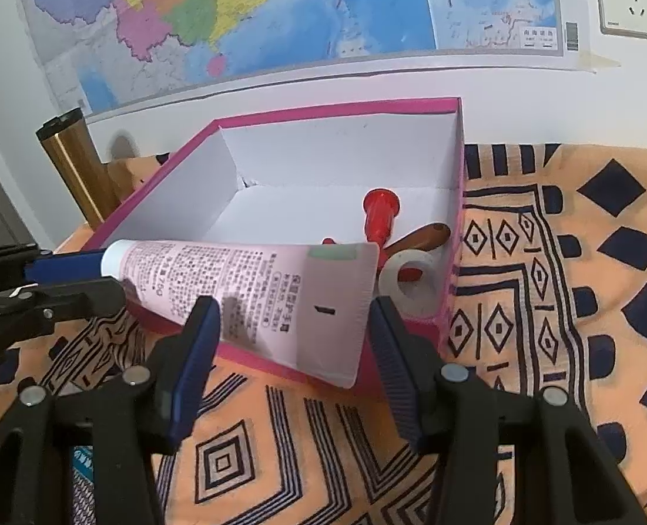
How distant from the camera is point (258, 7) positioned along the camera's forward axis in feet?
1.06

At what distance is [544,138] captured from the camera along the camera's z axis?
0.31 m

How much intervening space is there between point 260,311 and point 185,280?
0.04 meters

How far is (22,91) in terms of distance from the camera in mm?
609

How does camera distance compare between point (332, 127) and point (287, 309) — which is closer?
point (287, 309)

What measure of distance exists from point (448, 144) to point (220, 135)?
269mm

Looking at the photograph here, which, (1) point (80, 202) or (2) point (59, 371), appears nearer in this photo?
(2) point (59, 371)

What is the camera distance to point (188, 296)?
0.472 feet

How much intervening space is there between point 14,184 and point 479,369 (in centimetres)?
158.1

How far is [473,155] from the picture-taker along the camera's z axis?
0.34 meters

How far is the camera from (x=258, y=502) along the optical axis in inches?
7.58

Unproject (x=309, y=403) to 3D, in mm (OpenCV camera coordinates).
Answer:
(-8, 101, 244)

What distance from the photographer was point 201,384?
90 mm

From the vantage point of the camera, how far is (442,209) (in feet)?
1.14

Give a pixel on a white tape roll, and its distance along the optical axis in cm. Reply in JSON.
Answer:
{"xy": [409, 280], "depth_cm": 29.6}

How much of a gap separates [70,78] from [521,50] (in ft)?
2.46

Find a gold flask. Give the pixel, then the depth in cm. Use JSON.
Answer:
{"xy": [77, 169], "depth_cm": 43.4}

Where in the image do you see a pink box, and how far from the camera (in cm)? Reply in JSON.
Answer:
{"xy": [335, 140], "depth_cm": 36.9}

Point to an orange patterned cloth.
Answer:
[600, 316]

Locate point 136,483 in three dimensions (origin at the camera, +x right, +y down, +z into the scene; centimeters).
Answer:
(-3.1, 4.1, 4.9)

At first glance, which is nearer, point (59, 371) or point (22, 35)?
point (59, 371)

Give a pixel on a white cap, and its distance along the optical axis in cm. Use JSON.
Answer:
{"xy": [114, 259], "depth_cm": 16.9}
